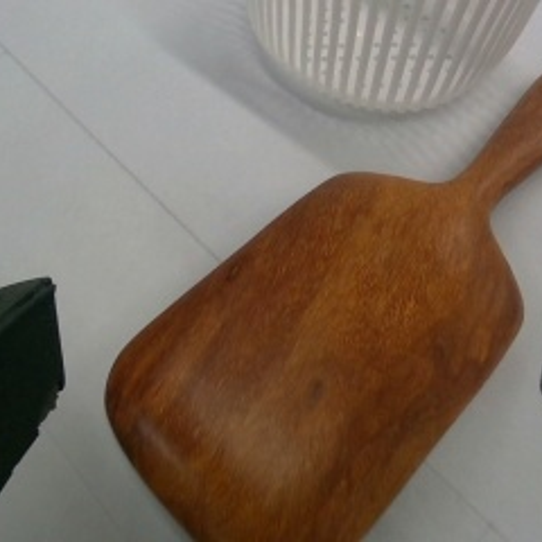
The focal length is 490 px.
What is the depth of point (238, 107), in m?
0.23
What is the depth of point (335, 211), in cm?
16.3
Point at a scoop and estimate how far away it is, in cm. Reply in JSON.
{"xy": [330, 362], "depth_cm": 13.6}
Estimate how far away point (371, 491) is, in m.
0.13
